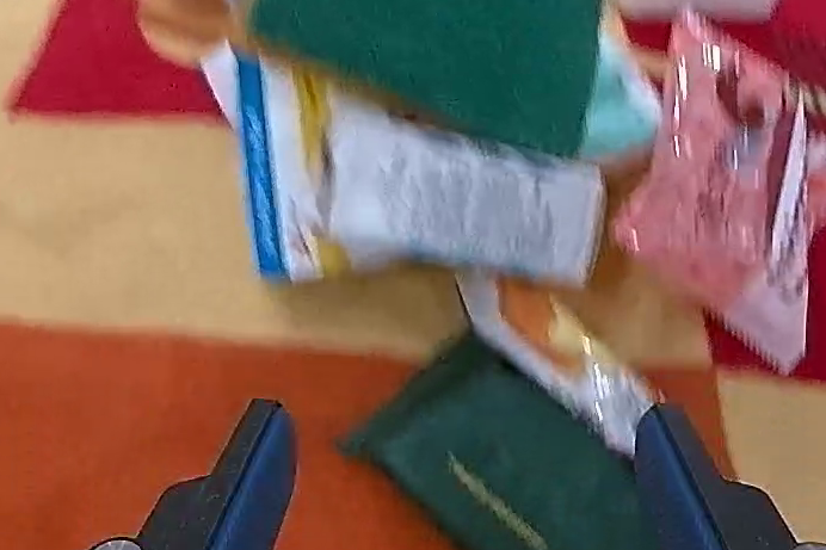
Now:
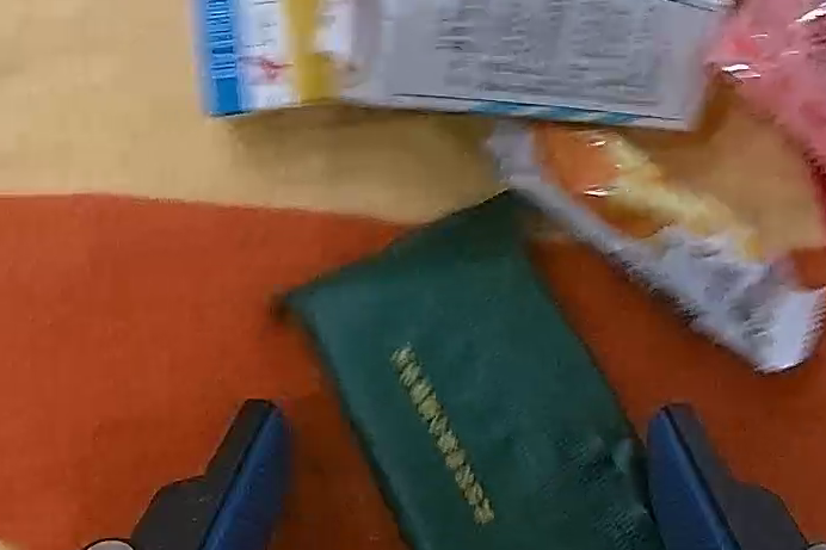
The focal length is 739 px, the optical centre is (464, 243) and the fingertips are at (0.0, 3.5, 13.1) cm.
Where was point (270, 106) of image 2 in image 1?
[308, 274]
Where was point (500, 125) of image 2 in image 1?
[470, 285]
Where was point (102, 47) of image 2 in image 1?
[159, 210]
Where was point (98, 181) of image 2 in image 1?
[168, 321]
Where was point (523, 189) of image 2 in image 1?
[486, 335]
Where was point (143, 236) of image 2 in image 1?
[212, 366]
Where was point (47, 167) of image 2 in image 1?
[122, 306]
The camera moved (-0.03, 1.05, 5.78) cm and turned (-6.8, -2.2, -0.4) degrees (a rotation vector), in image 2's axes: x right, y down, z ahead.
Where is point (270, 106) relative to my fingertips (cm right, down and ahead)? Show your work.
In image 1: (308, 274)
Lens distortion: too large to triangulate
Estimated depth ≈ 13.6 cm
Right of the camera ≈ -3.7 cm
Down from the camera ≈ -2.6 cm
From the fingertips = (right, down, depth) − fingertips = (-3.7, -2.6, 13.6) − (0.0, 3.5, 13.1) = (-3.7, -6.1, 0.5) cm
Between the fingers? no
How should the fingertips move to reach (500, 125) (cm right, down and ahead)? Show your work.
In image 1: (470, 285)
Lens distortion: small
With the camera's turn undone = (470, 285) rotated by (6.8, 2.2, 0.4) degrees = (498, 197)
Disparity in y = 197 − 125 = 72 px
Pixels from centre = 197 − 243 = -46 px
Depth = (focal length × move down − pixels from centre × move ahead) ÷ disparity = (739 × 1.05 − (-46) × 5.78) ÷ 72 = (775.95 − (-265.88)) ÷ 72 = 1041.83 ÷ 72 = 14.5 cm
Right of the camera = (x − centre x) × depth ÷ focal length = (500 − 464) × 14.5 ÷ 739 = 0.7 cm
Down from the camera = (y − centre y) × depth ÷ focal length = (125 − 243) × 14.5 ÷ 739 = -2.3 cm
From the fingertips = (right, down, depth) − fingertips = (0.7, -2.3, 14.5) − (0.0, 3.5, 13.1) = (0.7, -5.8, 1.4) cm
Between the fingers? no
